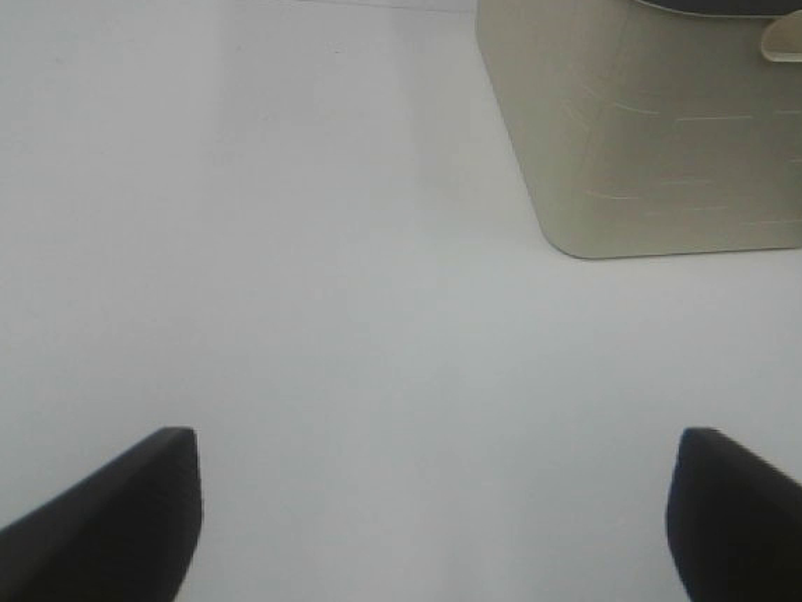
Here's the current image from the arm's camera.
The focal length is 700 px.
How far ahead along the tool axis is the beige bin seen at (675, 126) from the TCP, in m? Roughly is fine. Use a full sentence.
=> For the fingertips to be even with the beige bin seen at (675, 126), the arm must advance 0.29 m.
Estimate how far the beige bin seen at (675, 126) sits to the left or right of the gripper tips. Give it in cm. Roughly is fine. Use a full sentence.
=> The off-center distance of the beige bin seen at (675, 126) from the gripper centerline is 14 cm to the right.
